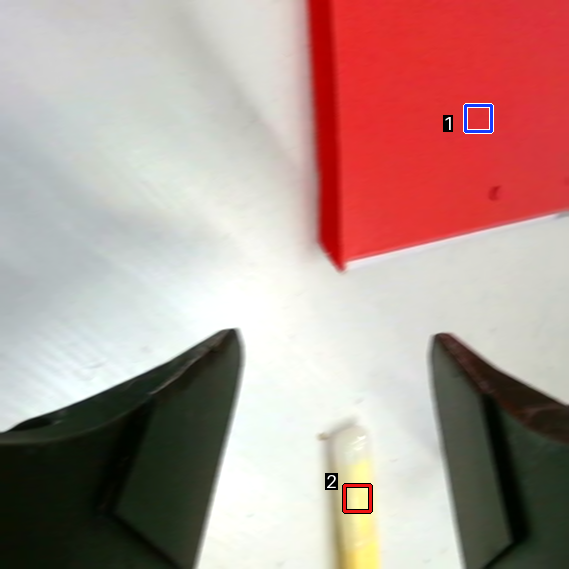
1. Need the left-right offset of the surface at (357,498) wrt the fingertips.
1.0 cm to the right.
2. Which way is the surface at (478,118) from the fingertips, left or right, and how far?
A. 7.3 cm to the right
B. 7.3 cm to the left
A
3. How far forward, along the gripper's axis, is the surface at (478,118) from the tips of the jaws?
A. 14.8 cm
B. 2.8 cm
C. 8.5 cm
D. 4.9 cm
A
